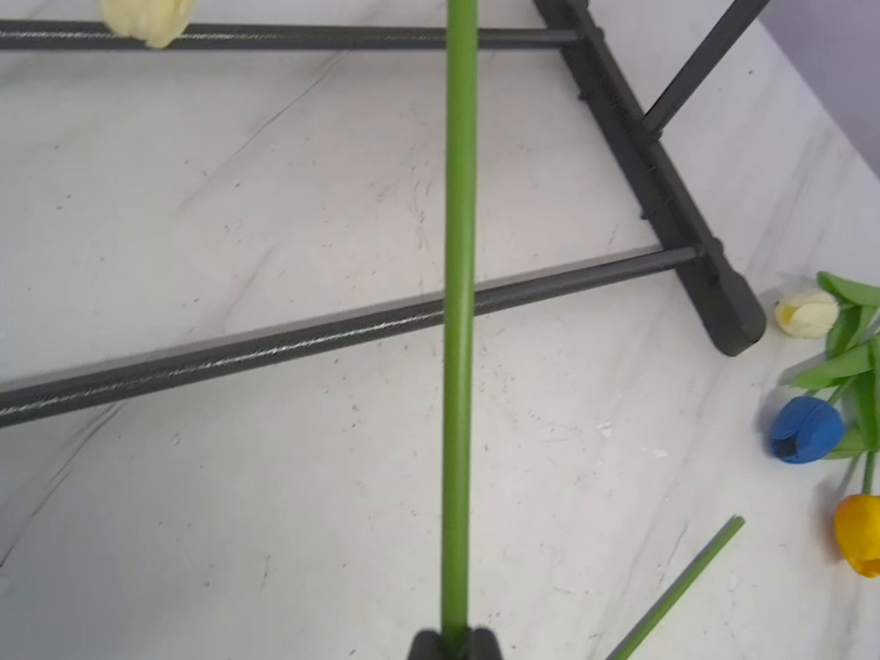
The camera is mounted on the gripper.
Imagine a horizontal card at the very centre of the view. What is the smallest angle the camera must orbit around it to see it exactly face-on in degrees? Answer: approx. 31 degrees
